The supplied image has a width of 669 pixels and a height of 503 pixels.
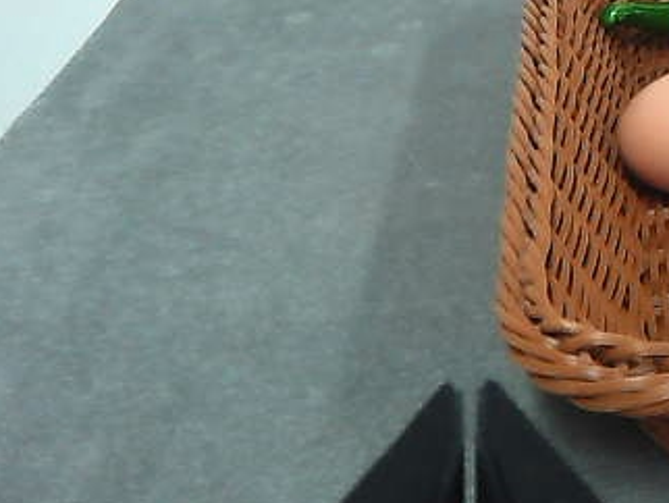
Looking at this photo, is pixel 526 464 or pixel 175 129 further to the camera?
pixel 175 129

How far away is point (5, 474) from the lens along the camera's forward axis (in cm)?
30.8

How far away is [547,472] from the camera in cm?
9.5

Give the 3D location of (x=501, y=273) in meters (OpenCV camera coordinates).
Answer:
(0.040, 0.005, 0.224)

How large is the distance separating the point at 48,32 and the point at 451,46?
44.9 centimetres

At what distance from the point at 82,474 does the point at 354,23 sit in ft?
0.99

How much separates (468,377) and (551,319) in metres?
0.08

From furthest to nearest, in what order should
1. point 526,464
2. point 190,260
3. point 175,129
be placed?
point 175,129
point 190,260
point 526,464

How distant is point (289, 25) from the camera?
535 millimetres

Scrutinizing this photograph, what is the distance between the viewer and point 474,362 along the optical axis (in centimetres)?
28.9

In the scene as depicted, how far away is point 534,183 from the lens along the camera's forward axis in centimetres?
24.8

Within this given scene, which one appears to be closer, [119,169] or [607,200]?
[607,200]

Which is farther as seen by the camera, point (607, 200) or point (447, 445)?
point (607, 200)

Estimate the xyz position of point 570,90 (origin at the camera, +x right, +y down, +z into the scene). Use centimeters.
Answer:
(7.7, -5.3, 30.2)

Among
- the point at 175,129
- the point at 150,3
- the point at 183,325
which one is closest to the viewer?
the point at 183,325

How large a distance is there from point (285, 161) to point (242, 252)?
63 millimetres

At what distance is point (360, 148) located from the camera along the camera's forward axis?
1.338 feet

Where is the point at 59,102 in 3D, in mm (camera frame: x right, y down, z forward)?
(-143, -79, 521)

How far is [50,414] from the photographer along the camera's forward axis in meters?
0.32

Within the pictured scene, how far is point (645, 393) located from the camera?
0.19m

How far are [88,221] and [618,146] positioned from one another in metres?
0.23

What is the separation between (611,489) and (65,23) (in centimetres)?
67.4

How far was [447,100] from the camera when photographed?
0.42 meters
